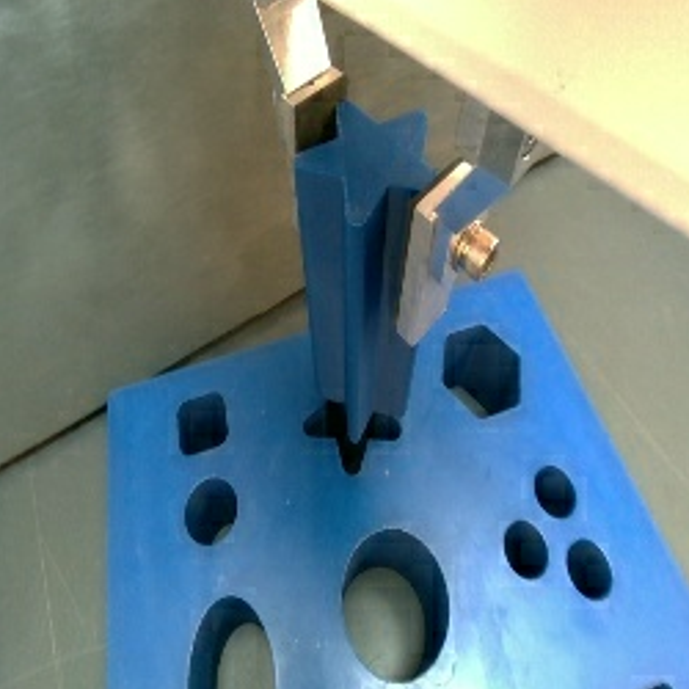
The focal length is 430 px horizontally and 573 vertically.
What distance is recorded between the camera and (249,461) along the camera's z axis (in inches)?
7.74

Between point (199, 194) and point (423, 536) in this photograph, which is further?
point (199, 194)

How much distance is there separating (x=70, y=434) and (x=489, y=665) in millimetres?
241

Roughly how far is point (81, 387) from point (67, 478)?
0.129ft

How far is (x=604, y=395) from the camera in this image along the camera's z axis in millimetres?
277

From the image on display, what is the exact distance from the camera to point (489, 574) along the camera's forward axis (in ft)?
0.585

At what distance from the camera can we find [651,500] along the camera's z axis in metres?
0.247

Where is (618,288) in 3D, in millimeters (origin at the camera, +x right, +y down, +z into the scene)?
(200, -31, 316)

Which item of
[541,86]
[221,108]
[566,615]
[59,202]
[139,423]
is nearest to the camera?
[541,86]

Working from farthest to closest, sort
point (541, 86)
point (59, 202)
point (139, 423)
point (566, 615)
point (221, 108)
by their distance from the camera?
point (221, 108) → point (59, 202) → point (139, 423) → point (566, 615) → point (541, 86)

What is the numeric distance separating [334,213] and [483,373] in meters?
0.158

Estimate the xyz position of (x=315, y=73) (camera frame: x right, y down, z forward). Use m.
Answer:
(-0.009, -0.061, 0.130)

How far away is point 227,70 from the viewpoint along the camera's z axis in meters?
0.257

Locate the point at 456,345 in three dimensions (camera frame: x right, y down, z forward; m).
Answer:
(0.062, 0.001, 0.240)

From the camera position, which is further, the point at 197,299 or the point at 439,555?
the point at 197,299

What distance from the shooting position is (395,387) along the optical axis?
0.169m

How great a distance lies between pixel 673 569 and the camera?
0.597 ft

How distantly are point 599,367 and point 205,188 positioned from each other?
0.267m

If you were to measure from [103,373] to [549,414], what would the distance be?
247 millimetres

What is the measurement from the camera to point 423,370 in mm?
221

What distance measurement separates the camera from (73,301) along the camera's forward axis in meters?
0.240

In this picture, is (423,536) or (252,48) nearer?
(423,536)
